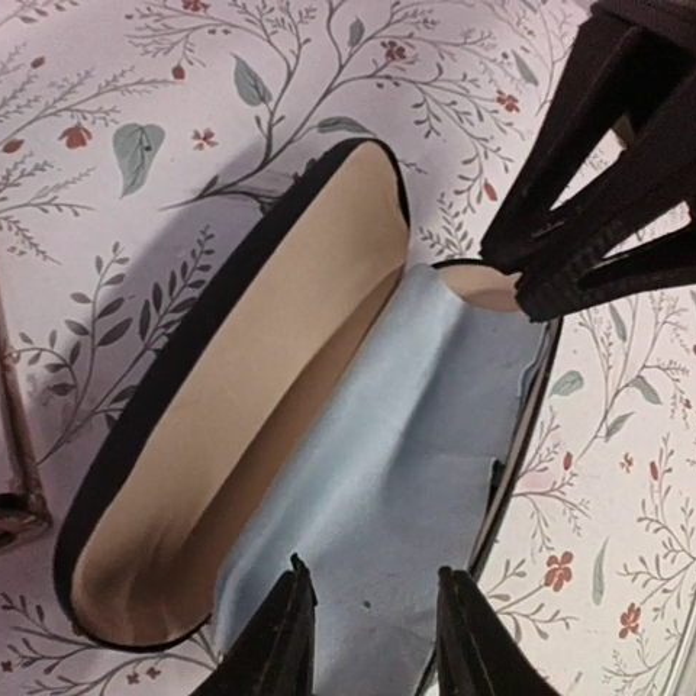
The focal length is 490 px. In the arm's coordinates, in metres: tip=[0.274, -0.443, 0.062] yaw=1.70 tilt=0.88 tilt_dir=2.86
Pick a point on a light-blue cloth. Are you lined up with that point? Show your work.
Light-blue cloth: at (380, 499)
Spot straight below the gripper: (326, 573)
Gap right in the image ≈ 0.018 m
Gap up in the image ≈ 0.020 m
Image right, in the arm's axes = (cos(yaw), sin(yaw)) = (cos(1.70), sin(1.70)) = (-0.129, 0.992)
Image up, in the arm's axes = (-sin(yaw), cos(yaw)) = (-0.992, -0.129)
Move = gap right × image right + gap up × image up = 0.018 × (-0.129, 0.992) + 0.020 × (-0.992, -0.129) = (-0.022, 0.015) m
Goal = tip + move = (0.274, -0.443) + (-0.022, 0.015) = (0.252, -0.428) m
Length of the move = √((-0.022)² + 0.015²) = 0.027 m
Lined up (within 0.02 m)? 0.027 ≥ 0.02, so no
